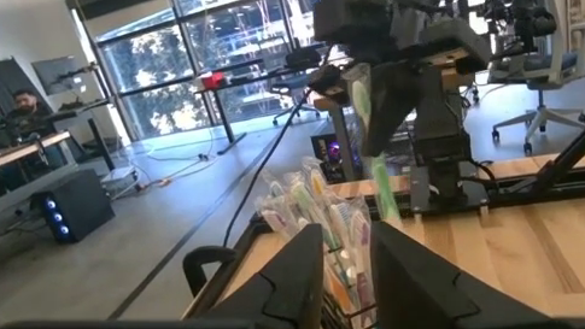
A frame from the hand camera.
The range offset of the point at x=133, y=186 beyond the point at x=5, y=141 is 90 centimetres.
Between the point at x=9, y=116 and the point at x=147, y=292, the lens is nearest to the point at x=147, y=292.
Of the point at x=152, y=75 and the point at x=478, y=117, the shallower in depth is the point at x=478, y=117.
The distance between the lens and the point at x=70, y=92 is 434 centimetres.
